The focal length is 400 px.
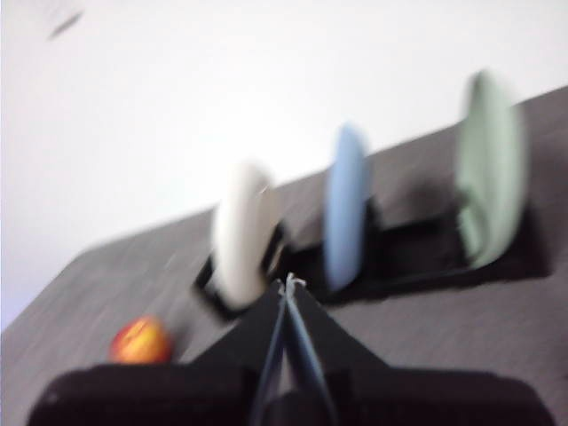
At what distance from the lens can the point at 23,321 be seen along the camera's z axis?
875 millimetres

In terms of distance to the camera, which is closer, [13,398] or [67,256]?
[13,398]

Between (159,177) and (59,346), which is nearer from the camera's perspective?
(59,346)

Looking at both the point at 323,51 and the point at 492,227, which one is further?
the point at 323,51

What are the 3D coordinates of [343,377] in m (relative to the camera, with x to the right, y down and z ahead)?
(0.009, 0.027, 0.066)

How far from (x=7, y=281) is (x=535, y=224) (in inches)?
58.45

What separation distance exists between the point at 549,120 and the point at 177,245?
0.706m

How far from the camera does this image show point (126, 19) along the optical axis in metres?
0.741

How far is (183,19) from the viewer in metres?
0.719

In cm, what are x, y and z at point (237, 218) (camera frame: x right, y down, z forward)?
(-5.9, 0.8, 44.0)

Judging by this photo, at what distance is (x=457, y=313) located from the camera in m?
0.400

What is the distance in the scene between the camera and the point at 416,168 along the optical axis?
66.6 cm

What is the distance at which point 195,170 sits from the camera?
0.901m

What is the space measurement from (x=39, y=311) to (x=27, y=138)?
40.4 centimetres

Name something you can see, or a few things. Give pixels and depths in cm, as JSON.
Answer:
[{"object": "plate", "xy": [243, 232], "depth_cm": 44.7}]

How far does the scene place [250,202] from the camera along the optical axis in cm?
46.2

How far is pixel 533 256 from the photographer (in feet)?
1.269

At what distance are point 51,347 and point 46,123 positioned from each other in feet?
1.633
